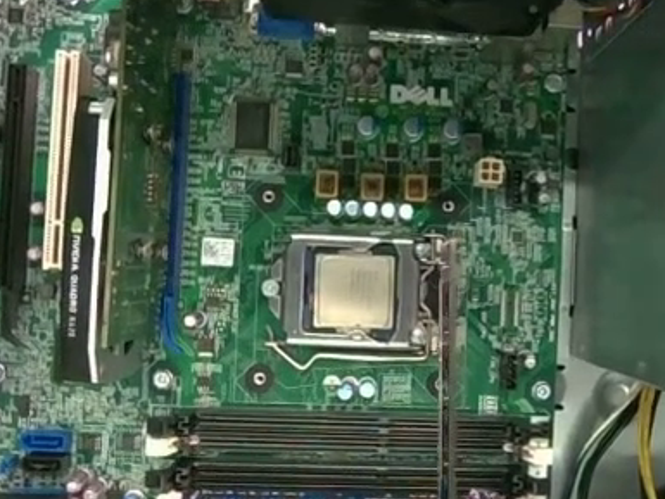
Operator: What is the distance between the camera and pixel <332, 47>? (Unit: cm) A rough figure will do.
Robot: Maybe 29 cm.
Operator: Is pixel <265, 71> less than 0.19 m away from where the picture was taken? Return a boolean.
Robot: False
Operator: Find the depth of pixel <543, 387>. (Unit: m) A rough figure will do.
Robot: Looks like 0.28 m.
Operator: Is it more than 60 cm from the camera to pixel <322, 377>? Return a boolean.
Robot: False
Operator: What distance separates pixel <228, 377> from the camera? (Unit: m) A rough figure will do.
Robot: 0.29 m or so.
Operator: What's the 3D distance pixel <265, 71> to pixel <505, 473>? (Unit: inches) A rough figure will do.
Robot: Estimated: 8 in.
